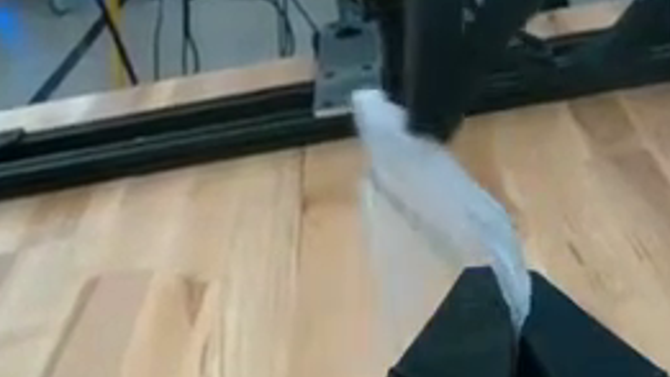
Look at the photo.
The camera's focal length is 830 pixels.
(1) Give me the range from the camera to pixel (653,37). I need it in cm. Round it. Say it as you would aloud.
Solution: Fifty-eight centimetres.
(2) Is the camera closer to pixel (242,70) than to pixel (478,150)?
Solution: No.
(3) how far is it pixel (42,85) to pixel (476,365)
I need it in cm. Round it. Say it as you would aloud.
Solution: Three hundred forty-five centimetres.
(4) Does the gap between the lens and pixel (85,373) exceed 25 centimetres?
Solution: Yes.
(5) How far away from the viewer does pixel (42,85) sit (cm)? Round it. Say it as you would aloud.
Solution: Three hundred thirty-one centimetres.
